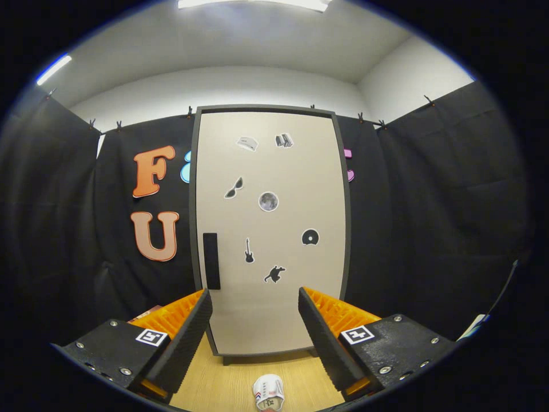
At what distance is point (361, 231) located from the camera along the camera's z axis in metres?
1.07

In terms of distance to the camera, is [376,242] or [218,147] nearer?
[218,147]

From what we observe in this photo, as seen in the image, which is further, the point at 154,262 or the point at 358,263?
the point at 358,263

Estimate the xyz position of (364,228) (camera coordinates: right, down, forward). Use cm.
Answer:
(56.7, 15.5, 107.2)

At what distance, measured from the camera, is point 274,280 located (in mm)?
401

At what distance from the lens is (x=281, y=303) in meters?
0.40

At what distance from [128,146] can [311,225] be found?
1151 millimetres

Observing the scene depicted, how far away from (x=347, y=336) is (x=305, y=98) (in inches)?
59.75

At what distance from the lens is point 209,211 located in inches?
15.32

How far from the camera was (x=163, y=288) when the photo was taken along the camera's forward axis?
0.80m

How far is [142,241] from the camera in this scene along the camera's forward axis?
0.81 m

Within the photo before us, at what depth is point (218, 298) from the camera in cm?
38.0

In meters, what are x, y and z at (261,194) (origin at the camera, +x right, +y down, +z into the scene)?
(-0.029, -0.028, 0.408)

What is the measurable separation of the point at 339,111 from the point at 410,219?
3.354 ft

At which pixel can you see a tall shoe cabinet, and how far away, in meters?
(269,228), 0.406 meters

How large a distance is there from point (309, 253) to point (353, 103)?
1.55m

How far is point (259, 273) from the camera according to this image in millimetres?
397

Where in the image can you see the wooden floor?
(229, 383)

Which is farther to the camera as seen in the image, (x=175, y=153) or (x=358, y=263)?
(x=358, y=263)

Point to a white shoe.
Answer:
[269, 392]

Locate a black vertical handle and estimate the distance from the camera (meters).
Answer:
(210, 260), 0.375 meters
